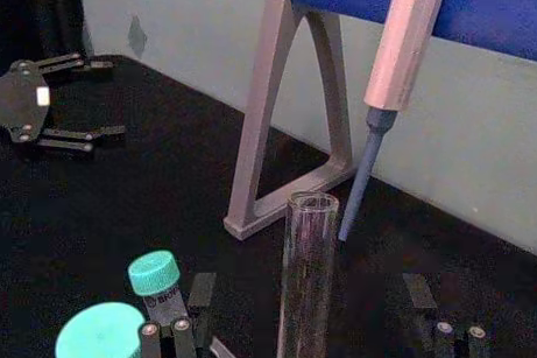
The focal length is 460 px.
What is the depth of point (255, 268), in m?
0.39
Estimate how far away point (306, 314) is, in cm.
16.2
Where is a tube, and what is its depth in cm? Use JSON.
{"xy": [309, 259], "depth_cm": 15.6}
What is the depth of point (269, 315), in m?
0.34
